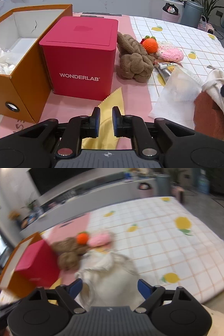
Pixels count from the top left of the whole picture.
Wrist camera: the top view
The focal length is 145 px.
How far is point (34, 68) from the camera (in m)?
0.20
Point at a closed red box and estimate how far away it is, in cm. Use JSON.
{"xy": [80, 62], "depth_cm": 20.7}
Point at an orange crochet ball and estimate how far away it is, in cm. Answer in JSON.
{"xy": [150, 44], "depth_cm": 33.8}
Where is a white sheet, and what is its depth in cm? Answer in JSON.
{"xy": [174, 97], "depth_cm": 27.0}
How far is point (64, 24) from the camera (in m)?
0.24
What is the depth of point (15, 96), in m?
0.16
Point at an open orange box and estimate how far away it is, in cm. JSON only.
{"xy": [30, 78], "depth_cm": 18.6}
